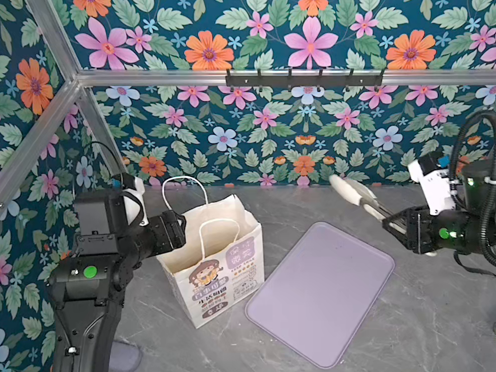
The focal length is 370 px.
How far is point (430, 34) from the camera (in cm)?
87.6
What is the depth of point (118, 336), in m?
0.917
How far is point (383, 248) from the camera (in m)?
1.070
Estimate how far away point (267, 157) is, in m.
1.176
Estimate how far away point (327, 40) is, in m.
0.886
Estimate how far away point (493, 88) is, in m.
0.988
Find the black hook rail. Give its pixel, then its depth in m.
(260, 80), 0.936 m
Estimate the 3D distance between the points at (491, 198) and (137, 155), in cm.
103.8
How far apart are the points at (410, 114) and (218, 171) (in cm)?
62.0
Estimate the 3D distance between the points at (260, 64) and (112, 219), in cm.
61.0
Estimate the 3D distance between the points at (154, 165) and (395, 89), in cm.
77.4
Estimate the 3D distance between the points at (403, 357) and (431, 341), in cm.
8.7
